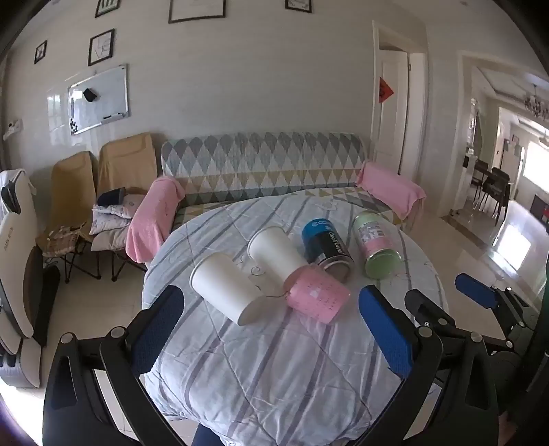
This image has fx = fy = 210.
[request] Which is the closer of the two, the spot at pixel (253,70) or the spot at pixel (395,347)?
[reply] spot at pixel (395,347)
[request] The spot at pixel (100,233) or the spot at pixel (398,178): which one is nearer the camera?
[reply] spot at pixel (100,233)
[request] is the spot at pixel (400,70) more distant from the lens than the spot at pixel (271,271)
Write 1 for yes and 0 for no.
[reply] 1
